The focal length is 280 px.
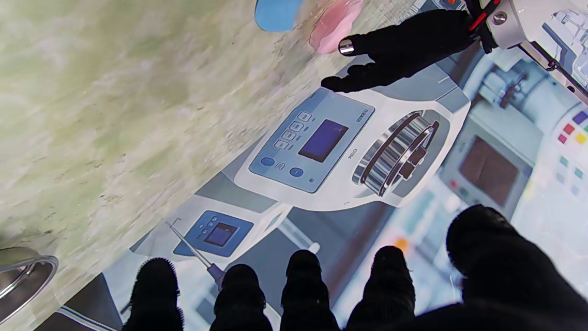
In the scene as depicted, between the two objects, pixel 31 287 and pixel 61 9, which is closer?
pixel 61 9

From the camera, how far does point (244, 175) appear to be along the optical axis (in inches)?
24.77

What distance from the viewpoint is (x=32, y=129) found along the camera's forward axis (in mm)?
157

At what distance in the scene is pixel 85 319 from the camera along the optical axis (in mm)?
482

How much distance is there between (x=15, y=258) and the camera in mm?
206

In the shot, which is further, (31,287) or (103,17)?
(31,287)

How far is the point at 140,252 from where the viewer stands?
538 mm

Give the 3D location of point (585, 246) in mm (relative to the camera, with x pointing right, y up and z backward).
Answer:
(832, -231, -768)

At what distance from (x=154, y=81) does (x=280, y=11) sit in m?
0.135

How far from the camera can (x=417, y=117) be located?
812 millimetres

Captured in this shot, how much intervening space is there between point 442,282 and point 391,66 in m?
0.523

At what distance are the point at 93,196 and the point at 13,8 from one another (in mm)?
191

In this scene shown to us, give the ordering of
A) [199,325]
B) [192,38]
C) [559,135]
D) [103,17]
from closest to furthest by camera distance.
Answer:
[103,17]
[192,38]
[199,325]
[559,135]

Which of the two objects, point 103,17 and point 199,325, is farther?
point 199,325

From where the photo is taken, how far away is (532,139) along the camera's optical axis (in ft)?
2.956

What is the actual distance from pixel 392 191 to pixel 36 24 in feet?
2.236

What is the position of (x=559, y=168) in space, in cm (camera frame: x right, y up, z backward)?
(84.9, -0.9, -87.4)

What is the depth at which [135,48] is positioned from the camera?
172 millimetres

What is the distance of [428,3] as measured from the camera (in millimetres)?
1032

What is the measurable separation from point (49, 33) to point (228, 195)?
0.494 metres

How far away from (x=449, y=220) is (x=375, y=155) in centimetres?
24.4

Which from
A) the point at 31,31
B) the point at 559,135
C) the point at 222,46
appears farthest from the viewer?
the point at 559,135

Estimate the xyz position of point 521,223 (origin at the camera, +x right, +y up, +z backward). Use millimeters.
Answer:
(619, -159, -746)
